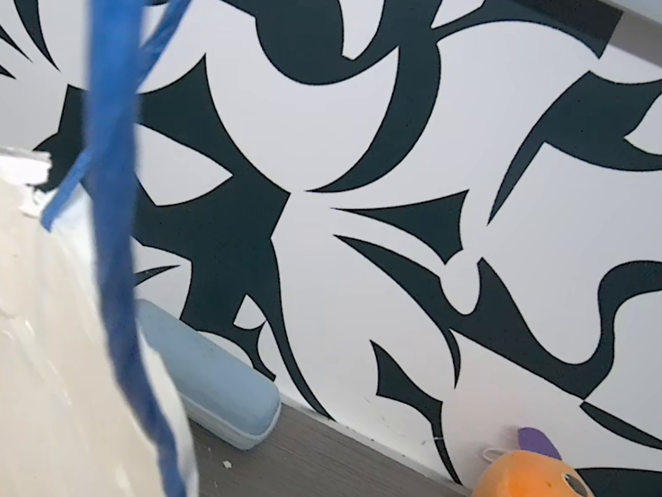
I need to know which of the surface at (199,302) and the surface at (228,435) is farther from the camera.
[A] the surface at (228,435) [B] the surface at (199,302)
B
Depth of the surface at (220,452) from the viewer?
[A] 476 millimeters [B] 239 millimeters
A
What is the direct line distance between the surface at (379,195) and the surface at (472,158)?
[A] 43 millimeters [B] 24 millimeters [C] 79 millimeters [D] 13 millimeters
C
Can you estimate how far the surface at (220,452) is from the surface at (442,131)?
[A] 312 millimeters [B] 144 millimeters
A
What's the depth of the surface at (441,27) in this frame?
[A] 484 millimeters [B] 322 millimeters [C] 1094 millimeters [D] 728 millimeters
A
